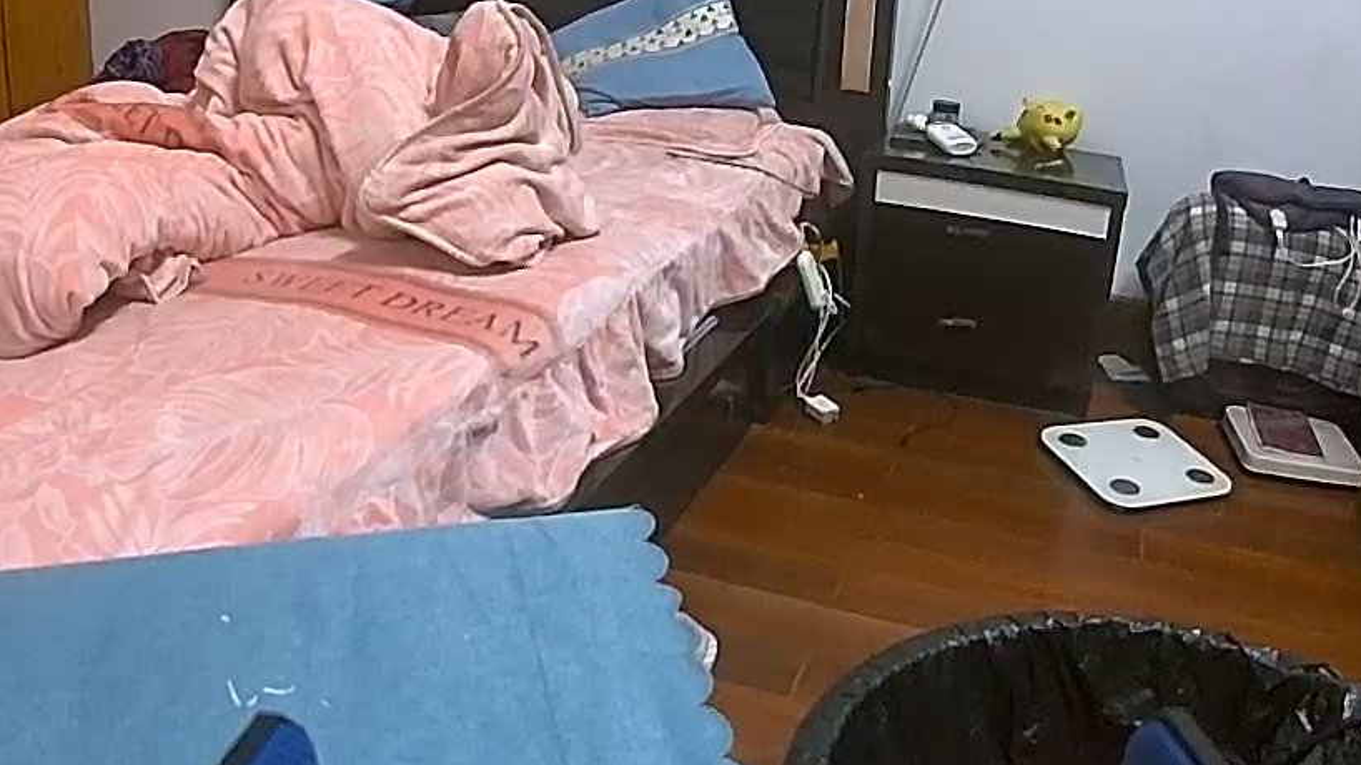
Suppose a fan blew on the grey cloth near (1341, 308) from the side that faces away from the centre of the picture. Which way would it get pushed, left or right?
left
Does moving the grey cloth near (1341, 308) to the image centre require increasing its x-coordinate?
no
